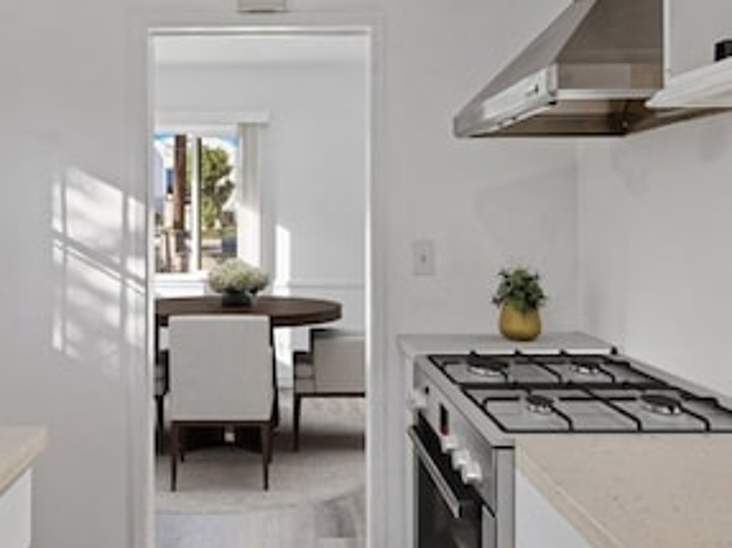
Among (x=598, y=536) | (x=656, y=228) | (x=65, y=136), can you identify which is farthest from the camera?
(x=65, y=136)

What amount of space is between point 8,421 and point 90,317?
47 centimetres

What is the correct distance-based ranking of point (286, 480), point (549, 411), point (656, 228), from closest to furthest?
point (549, 411) → point (656, 228) → point (286, 480)

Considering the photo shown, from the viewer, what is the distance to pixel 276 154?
690cm

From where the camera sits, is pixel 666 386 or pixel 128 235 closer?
pixel 666 386

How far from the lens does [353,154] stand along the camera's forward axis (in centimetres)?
695

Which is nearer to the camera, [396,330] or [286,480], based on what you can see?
[396,330]

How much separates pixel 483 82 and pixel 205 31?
100 centimetres

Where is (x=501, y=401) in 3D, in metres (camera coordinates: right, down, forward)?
(0.30, 0.29, 2.19)

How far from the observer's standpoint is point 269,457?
4521mm

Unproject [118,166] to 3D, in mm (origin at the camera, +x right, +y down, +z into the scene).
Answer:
(-881, -381, 3246)

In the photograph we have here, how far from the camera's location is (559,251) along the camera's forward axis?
134 inches

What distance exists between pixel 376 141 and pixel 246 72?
3745mm

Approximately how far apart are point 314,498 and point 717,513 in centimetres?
316

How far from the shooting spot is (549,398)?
2.21m

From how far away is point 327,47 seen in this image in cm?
604

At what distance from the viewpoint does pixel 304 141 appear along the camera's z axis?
690cm

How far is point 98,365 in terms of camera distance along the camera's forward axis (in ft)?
10.8

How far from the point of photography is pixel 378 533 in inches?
133

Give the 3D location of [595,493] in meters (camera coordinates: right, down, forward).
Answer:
(0.32, 0.31, 1.41)

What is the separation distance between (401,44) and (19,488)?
7.15ft

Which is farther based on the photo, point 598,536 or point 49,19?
point 49,19

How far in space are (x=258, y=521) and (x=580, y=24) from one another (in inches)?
103
